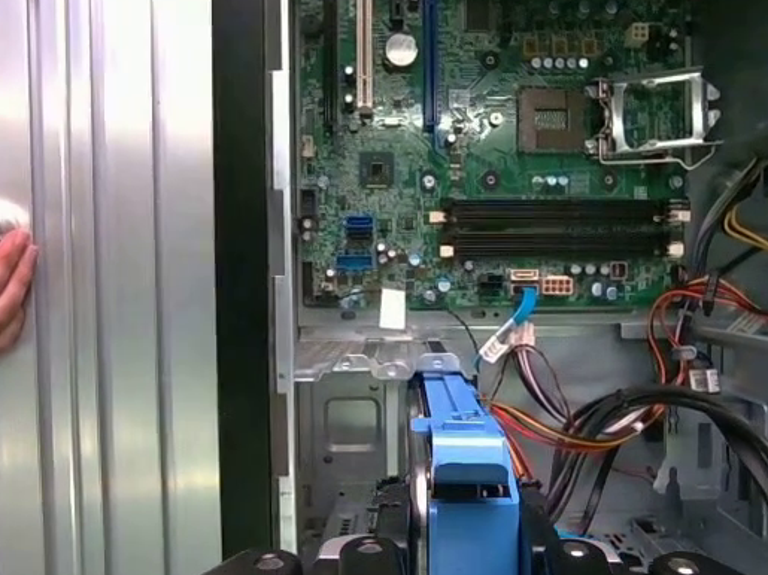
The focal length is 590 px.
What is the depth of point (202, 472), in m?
0.388
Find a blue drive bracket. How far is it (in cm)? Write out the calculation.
Pixel: (476, 502)
Edges: (429, 497), (517, 489)
Span in the image = sqrt((517 - 429)^2 + (497 - 489)^2) = 88 px
Real span: about 2.1 cm
Depth = focal length * real span / span in the image = 590 * 2.1 / 88 = 14.1 cm
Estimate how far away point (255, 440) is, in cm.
21.4
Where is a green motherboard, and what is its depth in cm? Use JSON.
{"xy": [449, 57], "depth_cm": 36.6}
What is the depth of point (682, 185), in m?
0.372
